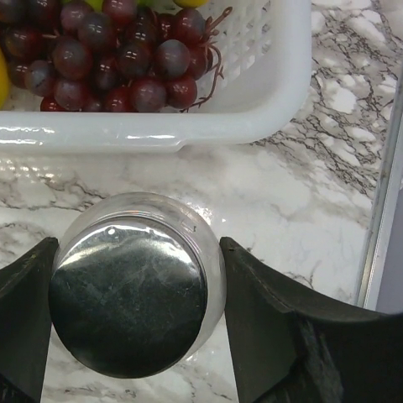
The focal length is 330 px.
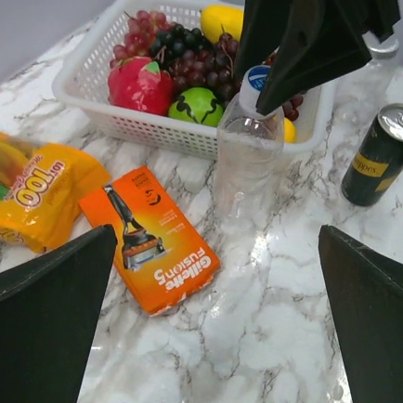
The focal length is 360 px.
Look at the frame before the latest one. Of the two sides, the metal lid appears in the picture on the left.
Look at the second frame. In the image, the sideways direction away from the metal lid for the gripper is left.
